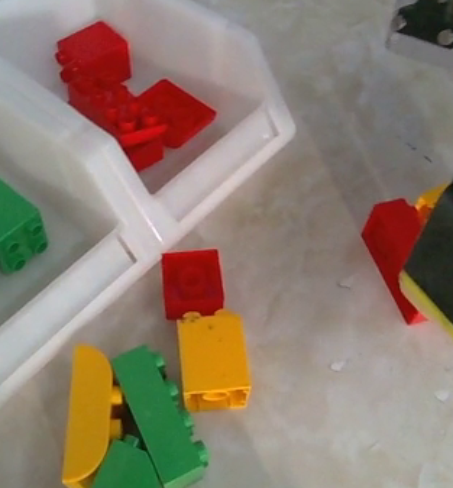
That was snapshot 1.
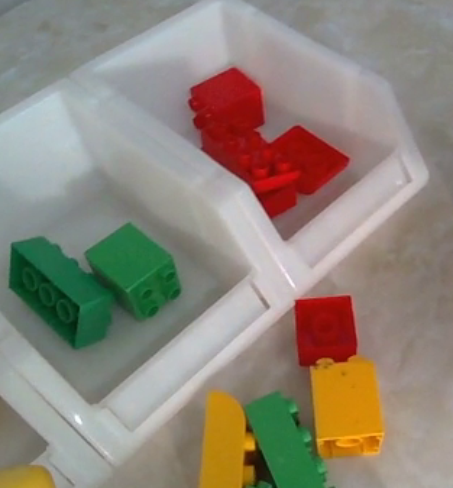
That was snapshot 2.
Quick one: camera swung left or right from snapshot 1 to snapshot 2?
left

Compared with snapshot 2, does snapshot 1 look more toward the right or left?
right

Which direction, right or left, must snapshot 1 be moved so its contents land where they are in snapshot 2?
right

